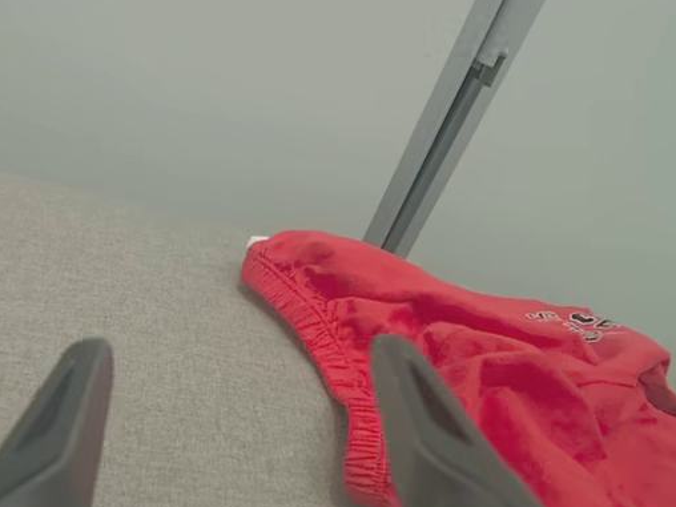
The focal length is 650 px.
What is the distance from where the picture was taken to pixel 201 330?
0.299 m

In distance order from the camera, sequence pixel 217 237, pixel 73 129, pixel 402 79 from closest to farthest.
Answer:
pixel 217 237, pixel 73 129, pixel 402 79

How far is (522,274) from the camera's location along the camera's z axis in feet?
2.901

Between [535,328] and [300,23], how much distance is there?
42.3 centimetres

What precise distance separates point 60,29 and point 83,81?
5.0cm

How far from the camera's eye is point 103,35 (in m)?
0.611

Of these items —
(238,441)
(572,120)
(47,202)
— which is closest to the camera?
(238,441)

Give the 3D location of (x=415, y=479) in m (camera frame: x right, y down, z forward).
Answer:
(0.010, 0.028, 0.081)

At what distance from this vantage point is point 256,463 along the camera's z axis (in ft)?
0.779

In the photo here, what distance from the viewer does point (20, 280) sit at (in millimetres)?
282

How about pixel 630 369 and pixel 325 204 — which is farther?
pixel 325 204

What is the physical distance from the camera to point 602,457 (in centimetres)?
31.2

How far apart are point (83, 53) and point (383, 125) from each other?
317mm

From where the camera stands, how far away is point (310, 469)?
247 mm

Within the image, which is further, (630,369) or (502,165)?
(502,165)

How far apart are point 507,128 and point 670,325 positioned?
16.35 inches

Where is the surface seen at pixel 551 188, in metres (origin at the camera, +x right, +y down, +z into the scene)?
(0.251, -0.076, 0.826)

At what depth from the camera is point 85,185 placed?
675 millimetres

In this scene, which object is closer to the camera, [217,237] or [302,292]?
[302,292]

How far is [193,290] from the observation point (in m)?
0.333

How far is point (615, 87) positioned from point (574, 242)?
19.5 centimetres

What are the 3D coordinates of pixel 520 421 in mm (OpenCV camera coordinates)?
(74, 69, 272)

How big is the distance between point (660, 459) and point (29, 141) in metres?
0.600
